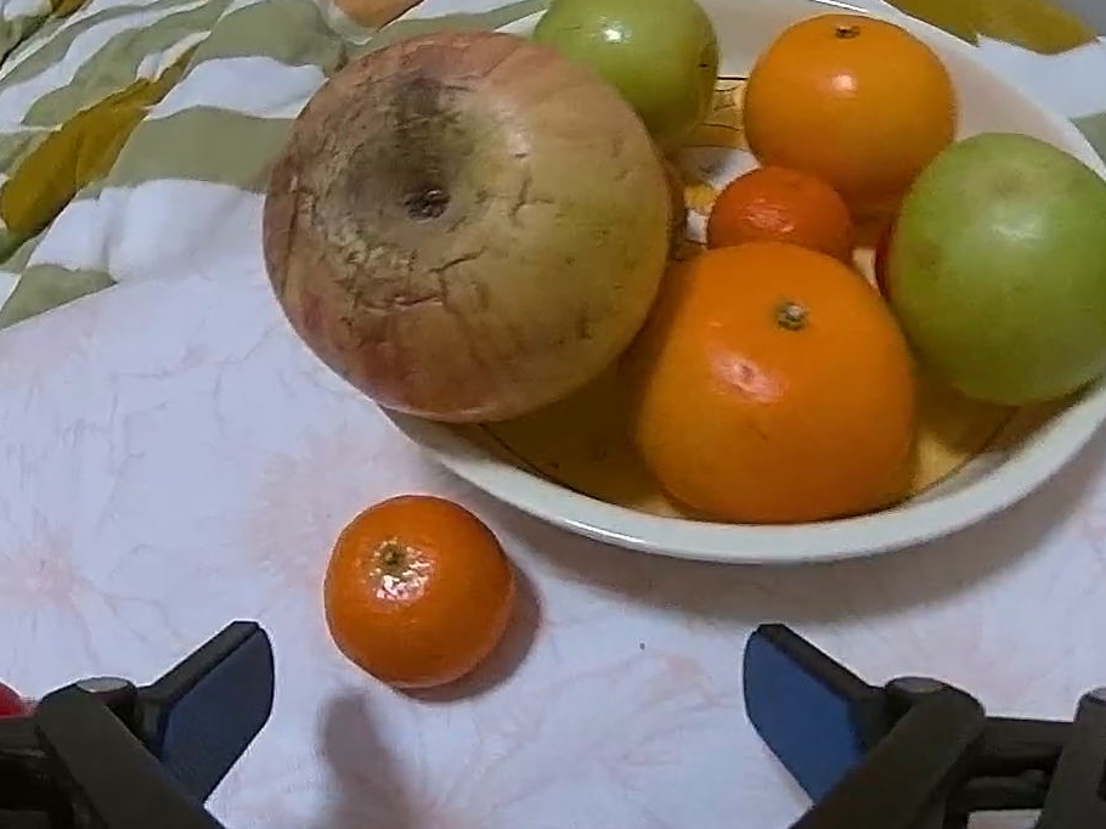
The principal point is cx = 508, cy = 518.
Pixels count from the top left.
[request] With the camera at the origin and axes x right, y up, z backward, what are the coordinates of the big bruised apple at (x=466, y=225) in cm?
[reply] (-0.6, 3.2, -14.0)
